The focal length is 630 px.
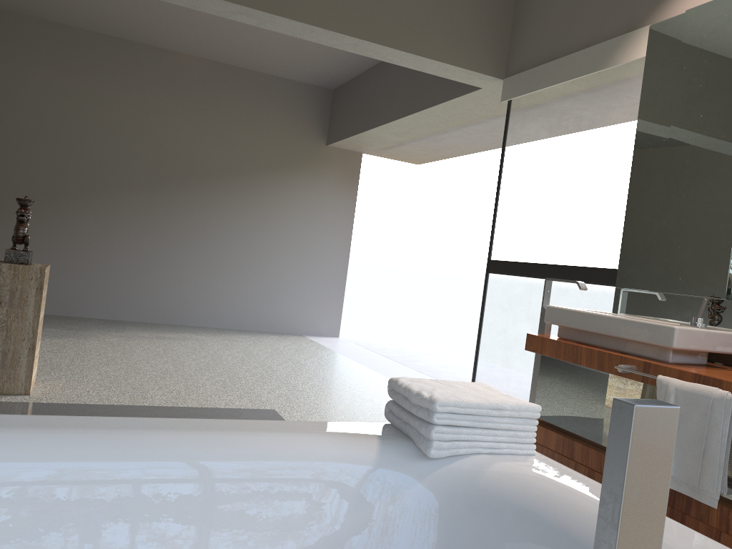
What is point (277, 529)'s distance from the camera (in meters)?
1.41

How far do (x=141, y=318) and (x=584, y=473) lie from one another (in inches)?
217

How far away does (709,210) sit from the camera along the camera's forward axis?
274 cm

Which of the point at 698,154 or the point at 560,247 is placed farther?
the point at 560,247

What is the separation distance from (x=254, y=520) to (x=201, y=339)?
5041mm

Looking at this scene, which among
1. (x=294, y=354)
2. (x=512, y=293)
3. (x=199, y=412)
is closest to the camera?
(x=199, y=412)

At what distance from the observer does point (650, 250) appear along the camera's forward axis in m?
3.02

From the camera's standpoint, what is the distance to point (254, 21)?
3.85 meters

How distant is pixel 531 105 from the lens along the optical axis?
397 inches

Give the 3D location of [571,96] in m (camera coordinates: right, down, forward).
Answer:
(3.04, -2.55, 9.38)

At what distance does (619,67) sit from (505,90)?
5189mm

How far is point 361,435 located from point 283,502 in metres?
0.26

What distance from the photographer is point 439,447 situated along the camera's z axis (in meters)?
1.52

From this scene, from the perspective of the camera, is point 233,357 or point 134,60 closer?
point 233,357

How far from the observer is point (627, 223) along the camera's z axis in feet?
10.4

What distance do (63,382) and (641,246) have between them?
3345 millimetres

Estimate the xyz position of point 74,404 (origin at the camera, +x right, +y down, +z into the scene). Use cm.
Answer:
(-154, 73, 336)

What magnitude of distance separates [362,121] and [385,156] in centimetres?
123

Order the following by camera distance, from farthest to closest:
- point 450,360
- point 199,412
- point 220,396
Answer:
point 450,360
point 220,396
point 199,412

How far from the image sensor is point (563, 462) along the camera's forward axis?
2734mm

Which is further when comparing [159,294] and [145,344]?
[159,294]

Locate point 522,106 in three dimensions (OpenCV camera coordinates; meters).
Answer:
(2.53, -2.61, 10.23)

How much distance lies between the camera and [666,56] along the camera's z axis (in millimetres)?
3070
